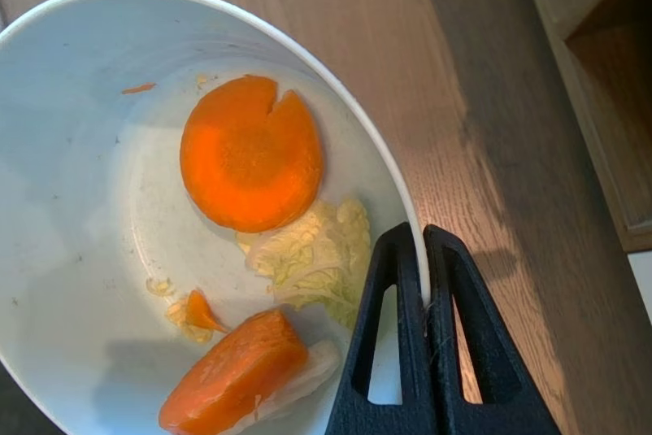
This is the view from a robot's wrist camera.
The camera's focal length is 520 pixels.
The physical width of the scraps near <251, 154> comes out to 40 mm.
Judging by eye, the dish near <41, 233> is 141 mm from the camera.
